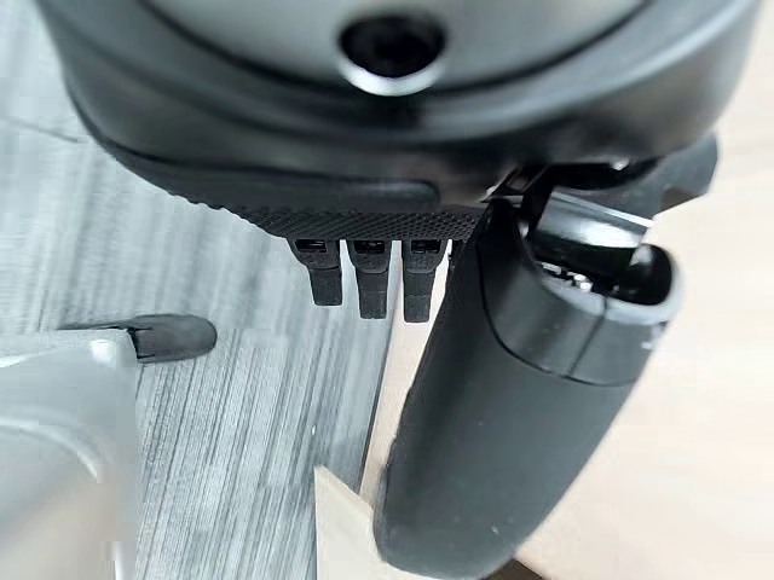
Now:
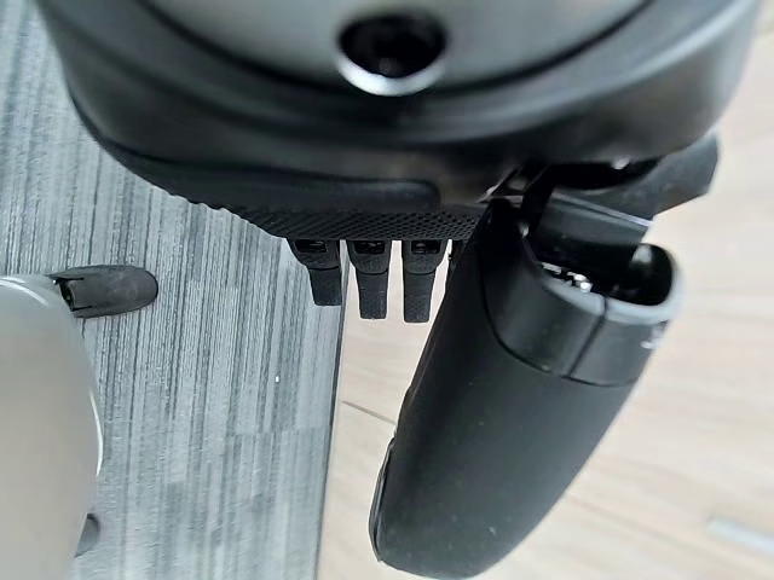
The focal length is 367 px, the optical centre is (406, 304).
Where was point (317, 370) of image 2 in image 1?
[352, 424]
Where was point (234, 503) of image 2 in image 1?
[256, 557]
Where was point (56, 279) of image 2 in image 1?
[127, 328]
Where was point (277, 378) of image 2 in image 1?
[314, 429]
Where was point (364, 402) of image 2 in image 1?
hidden
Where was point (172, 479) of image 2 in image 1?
[199, 527]
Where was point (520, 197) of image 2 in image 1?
on the gripper
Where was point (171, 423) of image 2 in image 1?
[207, 469]
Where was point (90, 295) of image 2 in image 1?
[154, 343]
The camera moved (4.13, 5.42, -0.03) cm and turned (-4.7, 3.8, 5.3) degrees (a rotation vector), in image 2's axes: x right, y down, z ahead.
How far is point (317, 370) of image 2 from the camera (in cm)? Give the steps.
Match in image 1: (352, 424)
Lens distortion: small
With the camera's turn undone = (352, 424) rotated by (4.7, -3.8, -5.3) degrees = (338, 398)
Shift in y = 398 − 370 = 28 px
Pixels from centre = 398 − 304 = 94 px
Depth = (focal length × move down − pixels from centre × move ahead) / shift = (367 × 5.42 − 94 × (-0.03)) / 28 = (1989.14 − (-2.82)) / 28 = 1991.96 / 28 = 71.1 cm
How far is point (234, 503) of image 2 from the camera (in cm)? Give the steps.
Match in image 1: (256, 557)
Lens distortion: small
With the camera's turn undone = (256, 557) rotated by (4.7, -3.8, -5.3) degrees = (258, 534)
Shift in y = 534 − 503 = 31 px
Pixels from centre = 534 − 304 = 230 px
Depth = (focal length × move down − pixels from centre × move ahead) / shift = (367 × 5.42 − 230 × (-0.03)) / 31 = (1989.14 − (-6.9)) / 31 = 1996.04 / 31 = 64.4 cm
